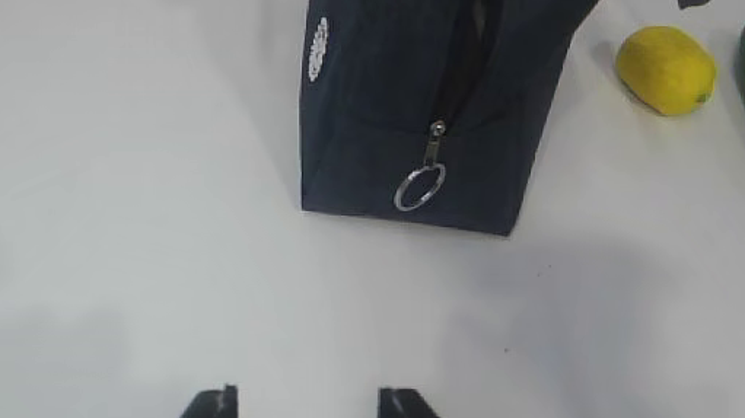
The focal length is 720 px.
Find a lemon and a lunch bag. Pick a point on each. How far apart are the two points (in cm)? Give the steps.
Lemon: pixel (662, 64), depth ≈ 39.2 cm
Lunch bag: pixel (438, 32), depth ≈ 24.1 cm
Offset in the image plane ≈ 15.4 cm
Depth offset = 39.2 - 24.1 = 15.1 cm
Straight-line distance = √(offset in the image plane² + depth offset²) = √(15.4² + 15.1²) = 21.6 cm
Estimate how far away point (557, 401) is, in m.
0.302
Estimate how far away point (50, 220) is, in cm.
33.5
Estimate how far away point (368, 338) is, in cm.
30.9
